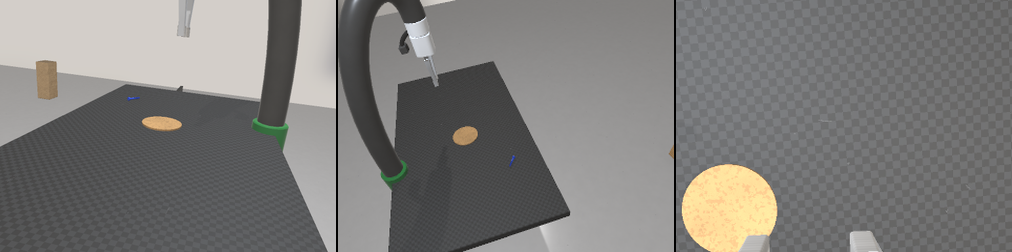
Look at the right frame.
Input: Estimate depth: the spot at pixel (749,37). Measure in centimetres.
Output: About 32.8 centimetres from the camera.
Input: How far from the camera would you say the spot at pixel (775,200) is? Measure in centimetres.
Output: Its depth is about 33.7 centimetres.
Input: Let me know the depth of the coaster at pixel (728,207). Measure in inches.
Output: Roughly 13.1 inches from the viewpoint.
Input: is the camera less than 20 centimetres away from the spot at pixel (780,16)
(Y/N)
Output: N.
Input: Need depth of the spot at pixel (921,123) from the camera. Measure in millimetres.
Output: The depth is 355 millimetres.
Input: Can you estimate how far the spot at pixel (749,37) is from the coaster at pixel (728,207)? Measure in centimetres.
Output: Roughly 17.7 centimetres in a straight line.
